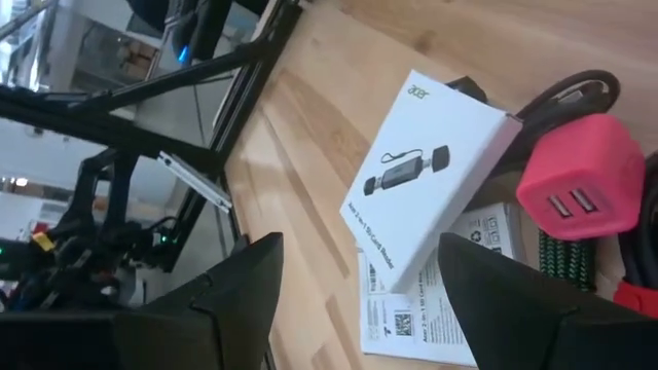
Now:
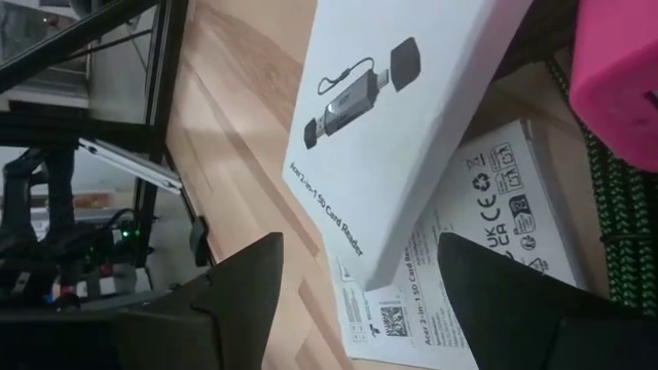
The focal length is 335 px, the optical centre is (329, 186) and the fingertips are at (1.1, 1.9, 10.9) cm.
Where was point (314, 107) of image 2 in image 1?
[376, 169]
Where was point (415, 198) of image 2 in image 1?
[433, 237]
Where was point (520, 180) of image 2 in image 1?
[499, 238]
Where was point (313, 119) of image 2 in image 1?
[373, 177]
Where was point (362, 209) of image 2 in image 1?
[398, 239]
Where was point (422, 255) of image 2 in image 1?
[431, 279]
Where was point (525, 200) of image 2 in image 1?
[500, 251]
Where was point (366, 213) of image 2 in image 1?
[400, 242]
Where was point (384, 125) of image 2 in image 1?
[422, 190]
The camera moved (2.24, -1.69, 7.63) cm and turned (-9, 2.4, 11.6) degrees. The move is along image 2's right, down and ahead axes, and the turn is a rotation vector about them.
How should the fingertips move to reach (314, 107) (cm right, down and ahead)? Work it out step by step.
Same point in image 1: (376, 169)
Lens distortion: small
Without the rotation = (376, 169) rotated by (9, -2.4, -11.6) degrees = (353, 108)
Shift in x = 353 - 314 = 39 px
Pixels from centre = 353 - 329 = 24 px
Depth = (focal length * move right - pixels from centre * move ahead) / shift = (335 * 2.24 - 24 * 7.63) / 39 = (750.4 - 183.12) / 39 = 567.28 / 39 = 14.5 cm
Right of the camera = (x - centre x) * depth / focal length = (314 - 329) * 14.5 / 335 = -0.6 cm
Down from the camera = (y - centre y) * depth / focal length = (107 - 186) * 14.5 / 335 = -3.4 cm
From the fingertips = (right, down, depth) - fingertips = (-0.6, -3.4, 14.5) - (1.1, 1.9, 10.9) = (-1.7, -5.3, 3.6) cm
If I closed now, would that point be between the fingertips? no
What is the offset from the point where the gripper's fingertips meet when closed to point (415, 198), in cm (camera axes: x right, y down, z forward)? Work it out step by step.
Same point in image 1: (433, 237)
Lens distortion: small
Without the rotation = (433, 237) rotated by (9, -2.4, -11.6) degrees = (420, 164)
Shift in y = 164 - 198 = -34 px
Pixels from centre = 164 - 186 = -22 px
Depth = (focal length * move down - pixels from centre * move ahead) / shift = (335 * (-1.69) - (-22) * 7.63) / (-34) = (-566.15 - (-167.86)) / (-34) = -398.29 / (-34) = 11.7 cm
Right of the camera = (x - centre x) * depth / focal length = (415 - 329) * 11.7 / 335 = 3.0 cm
Down from the camera = (y - centre y) * depth / focal length = (198 - 186) * 11.7 / 335 = 0.4 cm
From the fingertips = (right, down, depth) - fingertips = (3.0, 0.4, 11.7) - (1.1, 1.9, 10.9) = (1.9, -1.5, 0.8) cm
If I closed now, would that point be between the fingertips? maybe
